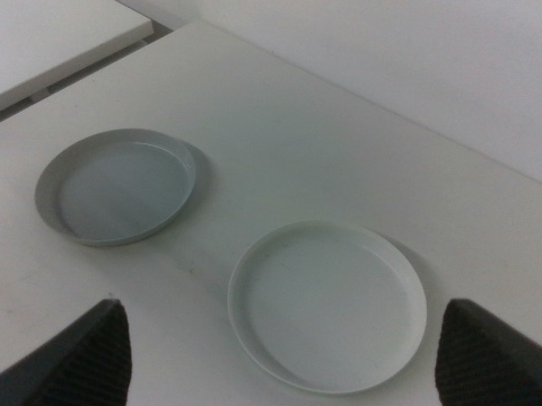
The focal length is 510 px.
[request] From the camera's point of view, is the surface at <147, 160> or the surface at <87, 85> farther away?
[reply] the surface at <87, 85>
[request] In this picture, how far from the camera is the surface at <283, 254> in inches?
[reply] 21.2 inches
[request] Let me know the depth of the surface at <536, 19>. [inches]
[reply] 20.4 inches
[request] Is it the surface at <452, 21> or the surface at <116, 67> that's farther from the camera?
[reply] the surface at <116, 67>
